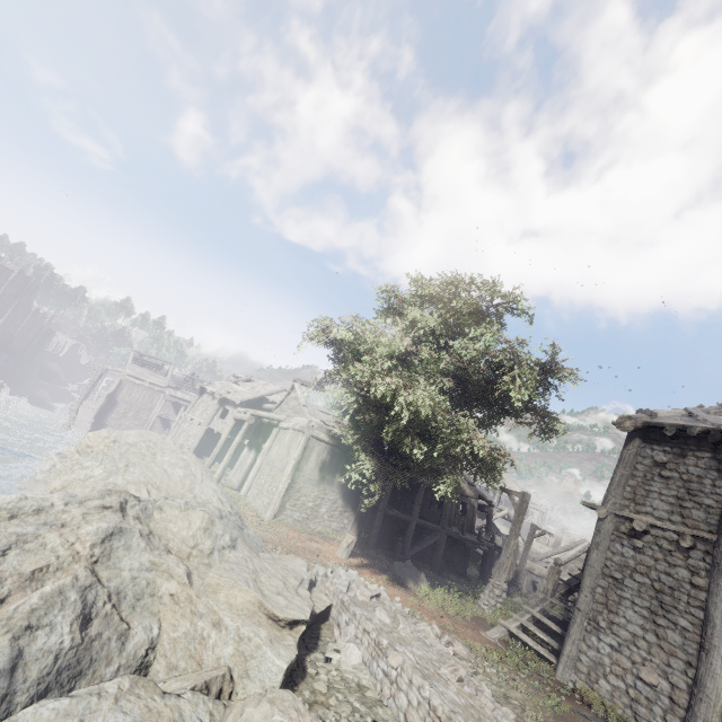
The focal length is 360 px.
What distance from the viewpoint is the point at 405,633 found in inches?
349

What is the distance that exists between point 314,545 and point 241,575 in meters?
9.46

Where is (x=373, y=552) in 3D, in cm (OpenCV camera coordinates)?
(65, 953, 1798)

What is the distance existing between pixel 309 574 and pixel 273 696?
5.57 m

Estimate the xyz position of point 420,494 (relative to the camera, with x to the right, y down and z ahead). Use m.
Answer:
(3.50, 7.91, 21.36)

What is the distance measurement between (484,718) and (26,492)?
16996mm

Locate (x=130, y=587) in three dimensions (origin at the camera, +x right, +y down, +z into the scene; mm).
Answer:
(-4568, 4479, 7148)

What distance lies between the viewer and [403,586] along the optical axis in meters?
14.6

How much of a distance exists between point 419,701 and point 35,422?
37579 millimetres

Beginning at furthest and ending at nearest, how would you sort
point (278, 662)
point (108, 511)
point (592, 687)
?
point (592, 687), point (108, 511), point (278, 662)

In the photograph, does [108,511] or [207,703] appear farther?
[108,511]

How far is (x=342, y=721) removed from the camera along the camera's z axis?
6.07 m

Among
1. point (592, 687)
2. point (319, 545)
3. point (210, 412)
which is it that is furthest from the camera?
point (210, 412)

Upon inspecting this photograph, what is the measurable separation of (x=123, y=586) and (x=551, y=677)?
35.5 feet

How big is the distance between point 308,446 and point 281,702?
1572cm

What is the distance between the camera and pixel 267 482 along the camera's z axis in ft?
70.0

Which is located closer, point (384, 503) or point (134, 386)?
point (384, 503)

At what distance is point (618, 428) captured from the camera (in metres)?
11.3

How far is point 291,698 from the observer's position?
205 inches

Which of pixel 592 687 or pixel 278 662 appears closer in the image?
pixel 278 662

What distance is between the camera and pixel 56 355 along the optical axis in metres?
76.5

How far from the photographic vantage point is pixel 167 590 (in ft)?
24.3

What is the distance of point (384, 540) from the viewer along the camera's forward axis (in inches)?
870
